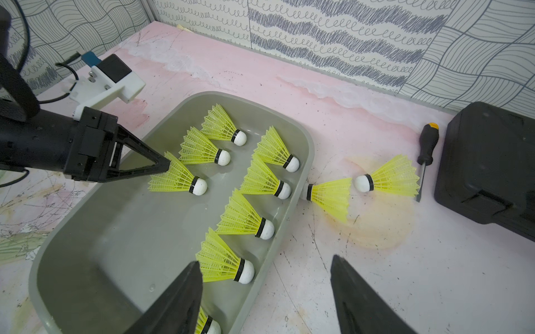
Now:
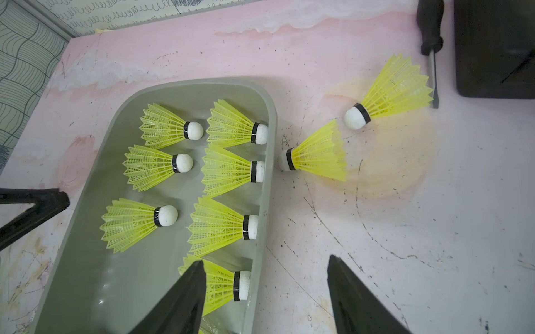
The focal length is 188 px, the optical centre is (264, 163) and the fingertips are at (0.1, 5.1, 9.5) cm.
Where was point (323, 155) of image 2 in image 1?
[338, 197]
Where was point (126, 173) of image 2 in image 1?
[182, 144]
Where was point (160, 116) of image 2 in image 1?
[222, 116]
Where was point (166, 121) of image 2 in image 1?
[224, 121]
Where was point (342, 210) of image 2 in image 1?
[335, 245]
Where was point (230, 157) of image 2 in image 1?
[267, 170]
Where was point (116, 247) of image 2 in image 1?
[153, 186]
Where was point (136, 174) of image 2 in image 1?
[187, 149]
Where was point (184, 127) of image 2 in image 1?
[234, 131]
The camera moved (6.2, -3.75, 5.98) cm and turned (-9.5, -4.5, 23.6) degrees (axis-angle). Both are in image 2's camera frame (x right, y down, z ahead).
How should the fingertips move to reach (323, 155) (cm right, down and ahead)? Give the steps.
Match in image 1: (338, 197)
Lens distortion: small
Without the rotation = (338, 197) rotated by (9.5, 4.5, -23.6) degrees = (356, 131)
Parallax in x = 356 - 323 = 33 px
Pixels from centre = 356 - 264 = 92 px
Depth = (focal length * move right - pixels from centre * move ahead) / parallax = (188 * 6.2 - 92 * 5.98) / 33 = (1165.6 - 550.16) / 33 = 615.44 / 33 = 18.6 cm
Right of the camera = (x - centre x) * depth / focal length = (323 - 264) * 18.6 / 188 = 5.8 cm
Down from the camera = (y - centre y) * depth / focal length = (155 - 163) * 18.6 / 188 = -0.8 cm
From the fingertips = (right, down, depth) - fingertips = (5.8, -0.8, 18.6) - (0.1, 5.1, 9.5) = (5.7, -5.9, 9.1) cm
Is that point where the fingertips would close? no
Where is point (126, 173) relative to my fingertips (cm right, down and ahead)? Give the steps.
Match in image 1: (182, 144)
Lens distortion: small
Without the rotation = (182, 144) rotated by (9.5, 4.5, -23.6) degrees = (191, 145)
Parallax in x = 191 - 126 = 65 px
Pixels from centre = 191 - 264 = -73 px
Depth = (focal length * move right - pixels from centre * move ahead) / parallax = (188 * 6.2 - (-73) * 5.98) / 65 = (1165.6 - (-436.54)) / 65 = 1602.14 / 65 = 24.6 cm
Right of the camera ≈ -18.3 cm
Down from the camera ≈ 1.2 cm
From the fingertips = (right, down, depth) - fingertips = (-18.3, 1.2, 24.6) - (0.1, 5.1, 9.5) = (-18.4, -3.9, 15.1) cm
Is that point where the fingertips would close? no
